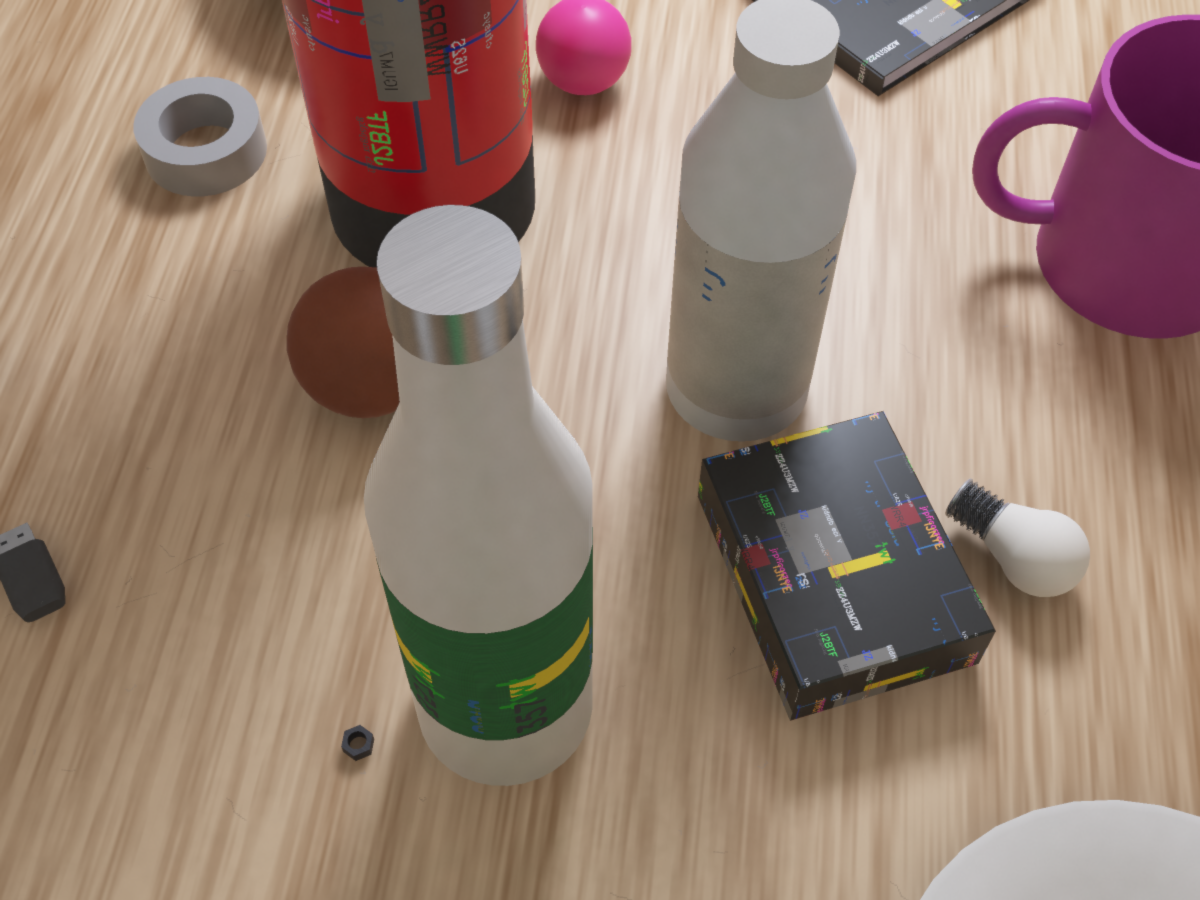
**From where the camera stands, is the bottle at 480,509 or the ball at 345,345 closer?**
That's the bottle.

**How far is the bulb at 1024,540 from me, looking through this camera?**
Somewhere near 50.0 cm.

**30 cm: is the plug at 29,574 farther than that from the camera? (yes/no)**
yes

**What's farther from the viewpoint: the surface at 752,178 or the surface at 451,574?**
The surface at 752,178, I'd say.

